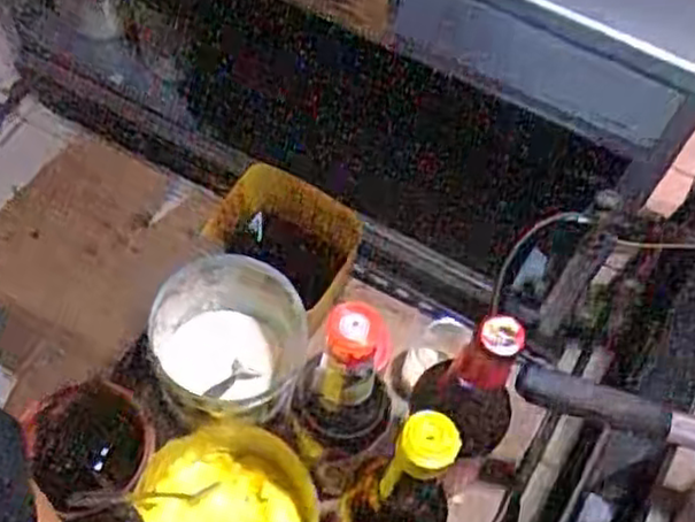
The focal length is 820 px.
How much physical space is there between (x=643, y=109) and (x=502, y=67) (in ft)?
0.57

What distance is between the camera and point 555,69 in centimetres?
100.3

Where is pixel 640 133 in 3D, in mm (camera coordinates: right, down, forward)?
(355, -154, 1018)

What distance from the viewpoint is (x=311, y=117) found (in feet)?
4.26

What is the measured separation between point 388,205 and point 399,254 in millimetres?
113

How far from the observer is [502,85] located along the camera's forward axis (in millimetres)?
1050

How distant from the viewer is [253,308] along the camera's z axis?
0.71 meters

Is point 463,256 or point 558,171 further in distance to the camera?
point 463,256

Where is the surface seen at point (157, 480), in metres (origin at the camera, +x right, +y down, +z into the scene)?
(-0.150, 0.173, 0.638)

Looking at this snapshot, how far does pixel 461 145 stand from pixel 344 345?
772mm

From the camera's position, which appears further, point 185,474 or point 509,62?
point 509,62

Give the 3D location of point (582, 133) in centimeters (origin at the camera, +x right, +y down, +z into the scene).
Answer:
(29.8, -16.1, 106.3)

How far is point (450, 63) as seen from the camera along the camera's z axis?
42.21 inches

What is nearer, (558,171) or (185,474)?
(185,474)

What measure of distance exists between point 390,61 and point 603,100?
27.4 cm

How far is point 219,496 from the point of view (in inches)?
26.53

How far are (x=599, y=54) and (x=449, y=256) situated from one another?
1.697 ft

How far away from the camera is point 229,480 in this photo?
26.80 inches

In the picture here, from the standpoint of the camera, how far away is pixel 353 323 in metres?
0.46

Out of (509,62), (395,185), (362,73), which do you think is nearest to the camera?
(509,62)

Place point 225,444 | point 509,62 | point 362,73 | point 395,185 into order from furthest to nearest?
1. point 395,185
2. point 362,73
3. point 509,62
4. point 225,444

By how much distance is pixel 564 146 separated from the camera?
1.09 m

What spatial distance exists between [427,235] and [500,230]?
5.67 inches
